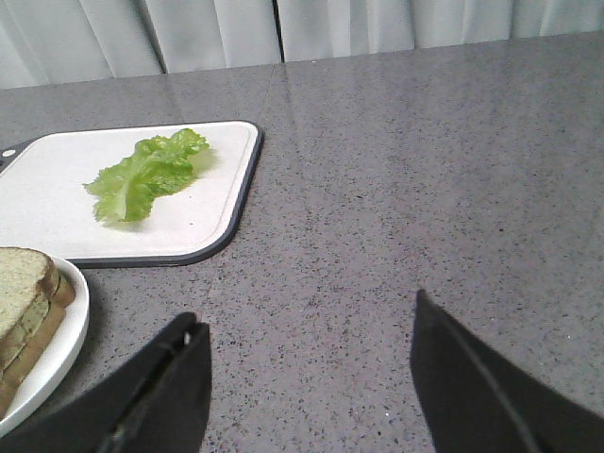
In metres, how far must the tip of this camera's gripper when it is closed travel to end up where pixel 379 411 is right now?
0.188

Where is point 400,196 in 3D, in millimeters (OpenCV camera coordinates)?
(94, -17, 431)

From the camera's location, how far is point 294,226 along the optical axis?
418 mm

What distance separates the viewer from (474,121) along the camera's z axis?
0.516 meters

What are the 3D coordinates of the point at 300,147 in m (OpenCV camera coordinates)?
(0.002, -0.077, 0.523)

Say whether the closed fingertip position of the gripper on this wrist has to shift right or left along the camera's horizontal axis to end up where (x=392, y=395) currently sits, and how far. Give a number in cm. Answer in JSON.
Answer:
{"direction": "right", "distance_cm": 5.4}

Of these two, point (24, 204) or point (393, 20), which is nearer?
point (24, 204)

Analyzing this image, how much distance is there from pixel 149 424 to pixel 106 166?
0.502 m

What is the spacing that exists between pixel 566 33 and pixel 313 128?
1.342 ft

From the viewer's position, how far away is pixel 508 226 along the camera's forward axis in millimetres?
382

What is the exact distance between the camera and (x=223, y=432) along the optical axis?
28.1cm

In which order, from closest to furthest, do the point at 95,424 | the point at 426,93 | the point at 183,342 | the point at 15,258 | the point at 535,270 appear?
the point at 95,424, the point at 183,342, the point at 535,270, the point at 15,258, the point at 426,93

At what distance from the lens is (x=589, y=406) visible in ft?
0.870

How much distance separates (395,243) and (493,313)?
94 mm

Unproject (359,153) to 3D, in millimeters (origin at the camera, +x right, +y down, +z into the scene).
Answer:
(64, -67, 497)

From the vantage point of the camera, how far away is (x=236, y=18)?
0.693 metres

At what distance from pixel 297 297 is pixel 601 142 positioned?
340 millimetres

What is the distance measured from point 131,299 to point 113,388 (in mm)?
314

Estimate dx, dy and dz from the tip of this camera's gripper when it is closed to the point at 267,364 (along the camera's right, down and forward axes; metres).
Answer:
(-0.024, 0.068, 0.196)

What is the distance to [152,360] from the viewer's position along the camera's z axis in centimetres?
8.8

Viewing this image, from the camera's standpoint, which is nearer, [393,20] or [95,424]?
[95,424]

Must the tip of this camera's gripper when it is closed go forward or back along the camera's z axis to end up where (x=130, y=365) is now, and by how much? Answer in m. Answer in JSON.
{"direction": "back", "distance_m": 0.029}

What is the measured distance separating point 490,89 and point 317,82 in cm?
22.4

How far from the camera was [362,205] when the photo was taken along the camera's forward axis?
42.8 centimetres

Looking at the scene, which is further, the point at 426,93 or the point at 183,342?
the point at 426,93

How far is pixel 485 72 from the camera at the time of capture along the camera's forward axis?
0.604 meters

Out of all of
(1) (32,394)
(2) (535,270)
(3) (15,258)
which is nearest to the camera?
(1) (32,394)
